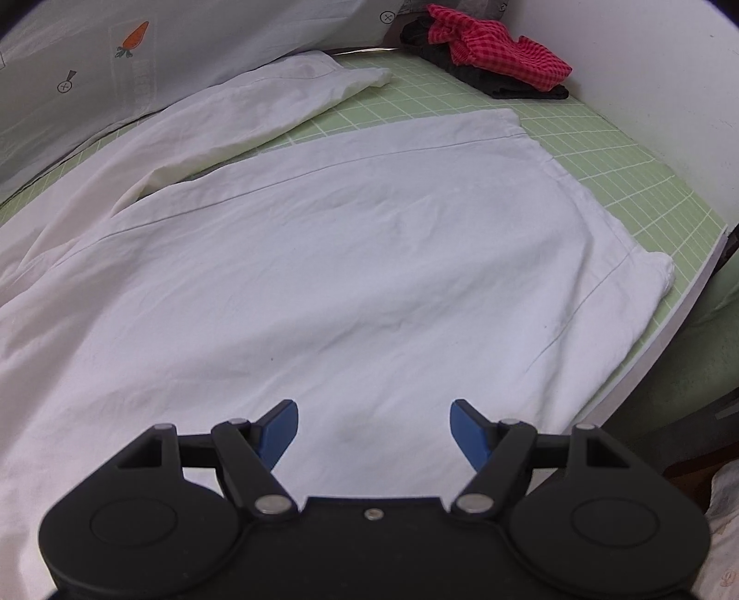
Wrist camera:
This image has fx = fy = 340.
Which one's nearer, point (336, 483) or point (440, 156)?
point (336, 483)
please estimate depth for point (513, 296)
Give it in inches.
8.9 inches
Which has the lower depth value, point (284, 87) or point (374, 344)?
point (374, 344)
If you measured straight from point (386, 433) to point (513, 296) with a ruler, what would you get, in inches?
5.1 inches
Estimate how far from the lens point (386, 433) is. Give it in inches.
6.9 inches
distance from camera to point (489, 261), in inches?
9.4 inches
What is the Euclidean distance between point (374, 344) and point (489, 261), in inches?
4.2 inches
